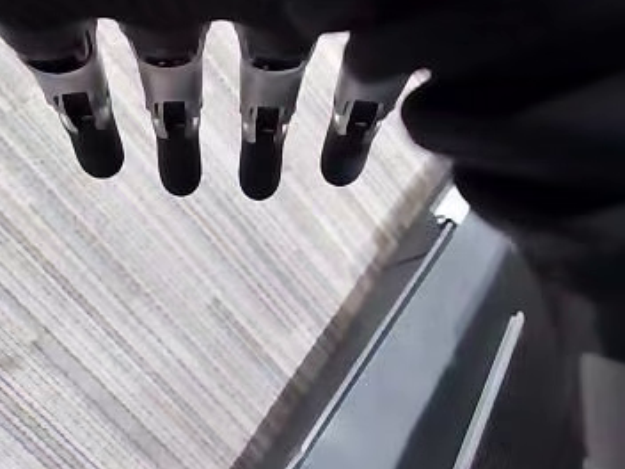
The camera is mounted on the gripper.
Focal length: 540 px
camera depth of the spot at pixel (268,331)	674 mm
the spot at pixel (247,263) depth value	686 mm
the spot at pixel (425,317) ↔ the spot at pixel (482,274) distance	139 mm
